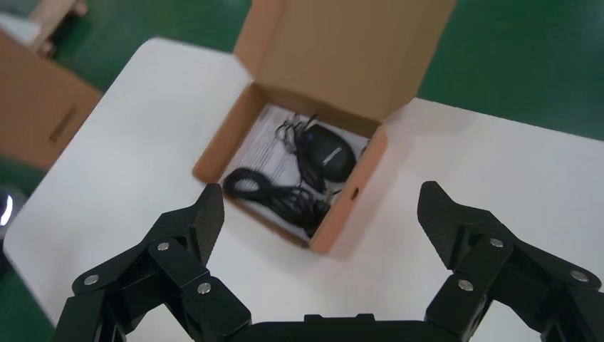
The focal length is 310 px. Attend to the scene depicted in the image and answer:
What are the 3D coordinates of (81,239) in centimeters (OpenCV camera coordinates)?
(-44.7, 13.0, 61.9)

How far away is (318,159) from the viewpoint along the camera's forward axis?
17.04 inches

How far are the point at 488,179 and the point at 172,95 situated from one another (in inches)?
23.54

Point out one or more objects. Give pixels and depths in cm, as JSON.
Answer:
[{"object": "accessories", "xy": [308, 171], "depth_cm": 44.4}]

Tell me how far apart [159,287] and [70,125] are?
165.5cm

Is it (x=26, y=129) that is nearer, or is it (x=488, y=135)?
(x=488, y=135)

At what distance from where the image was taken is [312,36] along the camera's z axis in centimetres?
45.6

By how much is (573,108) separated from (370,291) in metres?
1.09

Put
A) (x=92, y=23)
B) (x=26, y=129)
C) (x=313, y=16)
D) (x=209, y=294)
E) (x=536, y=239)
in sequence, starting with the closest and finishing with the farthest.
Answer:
(x=209, y=294), (x=536, y=239), (x=313, y=16), (x=26, y=129), (x=92, y=23)

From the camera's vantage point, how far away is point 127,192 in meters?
0.61

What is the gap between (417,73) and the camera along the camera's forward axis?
0.38m

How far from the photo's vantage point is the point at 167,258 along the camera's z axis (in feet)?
0.30

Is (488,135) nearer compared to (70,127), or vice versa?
(488,135)

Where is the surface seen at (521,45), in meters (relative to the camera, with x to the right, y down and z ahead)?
(0.813, -0.482, 1.152)

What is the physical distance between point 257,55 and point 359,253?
338 millimetres

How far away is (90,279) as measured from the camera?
88 mm

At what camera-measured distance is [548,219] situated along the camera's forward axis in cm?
32.5

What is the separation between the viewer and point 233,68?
1.979ft
